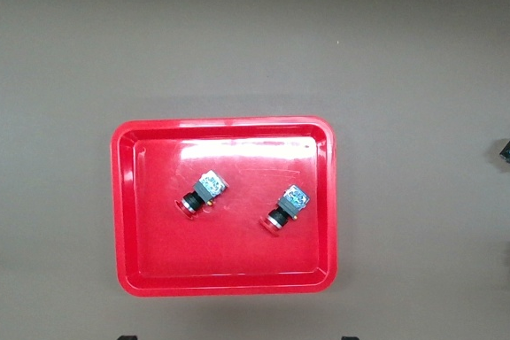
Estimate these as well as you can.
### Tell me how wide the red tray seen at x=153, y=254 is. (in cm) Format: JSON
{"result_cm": 33}

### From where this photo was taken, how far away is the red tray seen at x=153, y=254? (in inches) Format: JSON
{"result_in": 21}

